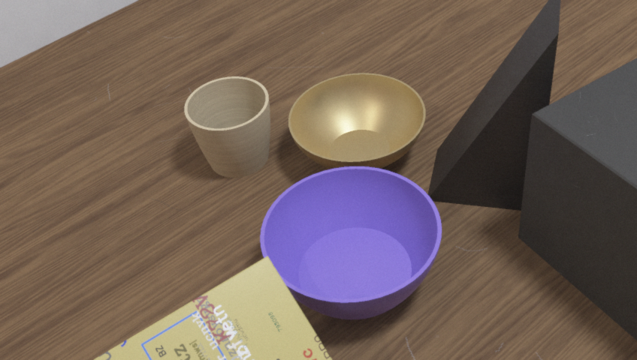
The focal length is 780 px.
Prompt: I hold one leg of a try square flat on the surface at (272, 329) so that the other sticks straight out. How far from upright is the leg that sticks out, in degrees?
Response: 34°.

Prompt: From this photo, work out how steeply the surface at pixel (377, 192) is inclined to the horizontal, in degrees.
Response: 69°.

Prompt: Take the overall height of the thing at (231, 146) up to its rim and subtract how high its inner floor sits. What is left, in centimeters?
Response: 4.3cm.

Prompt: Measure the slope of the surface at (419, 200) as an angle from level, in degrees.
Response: 78°.

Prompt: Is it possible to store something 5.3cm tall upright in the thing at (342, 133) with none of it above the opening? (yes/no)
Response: No.

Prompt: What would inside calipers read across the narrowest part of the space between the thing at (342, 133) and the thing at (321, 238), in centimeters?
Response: 1.2cm.

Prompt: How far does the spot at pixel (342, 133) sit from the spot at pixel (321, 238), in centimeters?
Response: 9.2cm.

